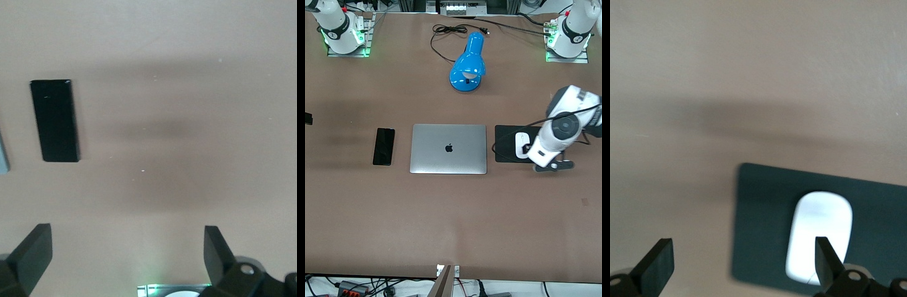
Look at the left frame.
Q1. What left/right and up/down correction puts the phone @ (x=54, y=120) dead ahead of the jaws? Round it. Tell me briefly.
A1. Shift 0.16 meters to the left and 0.06 meters up.

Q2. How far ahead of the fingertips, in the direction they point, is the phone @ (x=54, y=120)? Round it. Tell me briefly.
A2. About 0.32 meters along the axis.

